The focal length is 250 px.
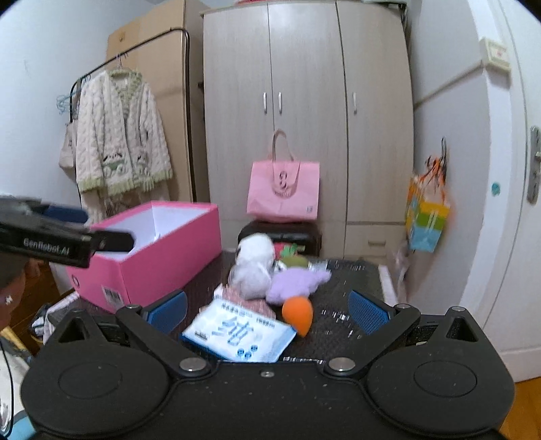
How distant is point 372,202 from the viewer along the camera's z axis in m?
1.173

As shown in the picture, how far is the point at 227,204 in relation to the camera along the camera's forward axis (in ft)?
4.236

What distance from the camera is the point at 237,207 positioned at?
128.7cm

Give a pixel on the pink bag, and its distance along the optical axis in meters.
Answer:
(284, 190), 1.103 meters

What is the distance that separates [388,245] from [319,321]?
1071 millimetres

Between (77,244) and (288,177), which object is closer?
(77,244)

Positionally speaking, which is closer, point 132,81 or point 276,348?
point 276,348

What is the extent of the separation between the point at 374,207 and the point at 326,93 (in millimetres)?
608

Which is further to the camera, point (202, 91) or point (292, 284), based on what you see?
point (202, 91)

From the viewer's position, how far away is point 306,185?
108.1cm

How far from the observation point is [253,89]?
3.537ft

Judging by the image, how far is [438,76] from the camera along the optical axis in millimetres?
675

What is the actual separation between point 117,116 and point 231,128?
580mm

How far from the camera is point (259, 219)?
118.6 centimetres

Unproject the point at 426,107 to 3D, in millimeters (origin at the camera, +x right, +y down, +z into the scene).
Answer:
(736, -584, 879)

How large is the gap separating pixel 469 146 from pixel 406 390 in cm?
84.4

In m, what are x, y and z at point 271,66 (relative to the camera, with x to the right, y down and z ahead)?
(0.021, -0.810, 1.024)

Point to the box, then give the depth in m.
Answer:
[152, 257], 0.348 m

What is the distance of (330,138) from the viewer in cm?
110.4
